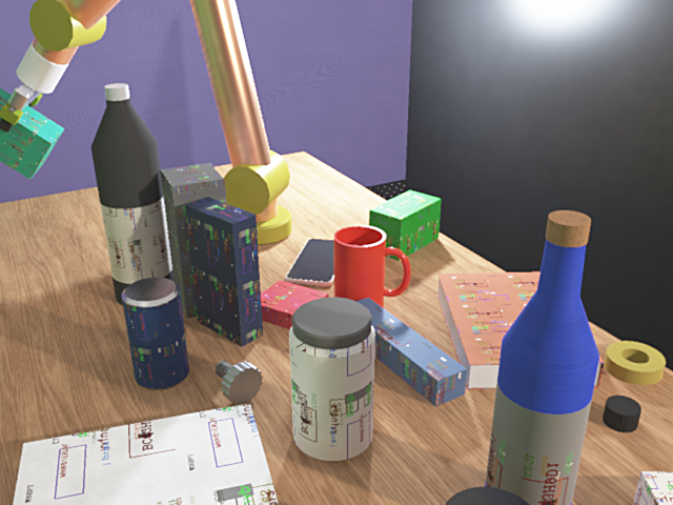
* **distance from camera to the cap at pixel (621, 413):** 74.6 centimetres
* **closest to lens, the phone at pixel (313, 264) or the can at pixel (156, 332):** The can
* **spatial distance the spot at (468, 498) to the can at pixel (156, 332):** 40.9 centimetres
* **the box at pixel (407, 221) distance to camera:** 111.3 centimetres
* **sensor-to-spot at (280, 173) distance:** 118.5 centimetres
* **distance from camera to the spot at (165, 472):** 65.5 centimetres
